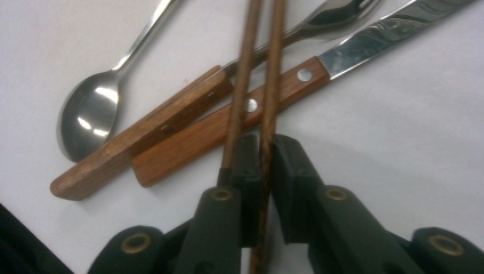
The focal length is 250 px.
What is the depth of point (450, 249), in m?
0.05
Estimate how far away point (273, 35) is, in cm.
11.4
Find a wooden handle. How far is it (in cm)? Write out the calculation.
Pixel: (103, 164)
Opposite edges: (59, 196), (227, 77)
Size in the image = √((227 − 59)² + (196 − 77)²) = 206 px
Real size ≈ 9.7 cm
Distance = focal length × real size ÷ size in the image = 250 × 9.7 ÷ 206 = 11.8 cm
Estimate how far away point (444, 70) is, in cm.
10.6
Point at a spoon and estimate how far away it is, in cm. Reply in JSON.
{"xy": [89, 107], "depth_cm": 13.6}
